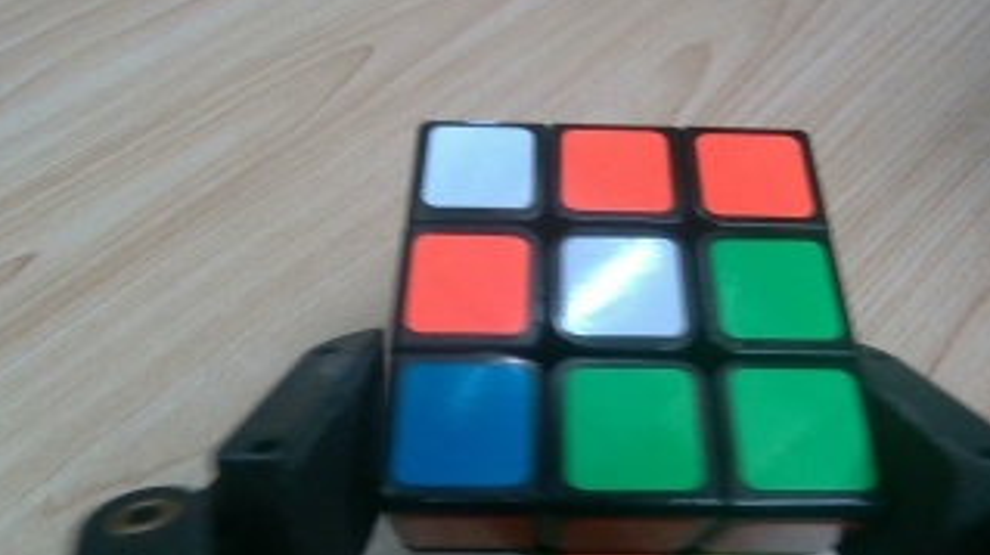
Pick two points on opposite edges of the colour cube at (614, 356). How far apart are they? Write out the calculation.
Actual size ≈ 5.4 cm
Edges: (392, 356), (855, 356)
Size in pixels = 855 - 392 = 463 px
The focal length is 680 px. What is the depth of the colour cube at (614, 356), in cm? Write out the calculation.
Distance = focal length × actual size / size in pixels = 680 × 5.4 / 463 = 7.9 cm
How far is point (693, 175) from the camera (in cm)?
8.9
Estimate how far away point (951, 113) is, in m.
0.17
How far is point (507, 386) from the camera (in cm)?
7.5
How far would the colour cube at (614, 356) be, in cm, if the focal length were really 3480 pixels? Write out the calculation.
Distance = focal length × actual size / size in pixels = 3480 × 5.4 / 463 = 40.6 cm
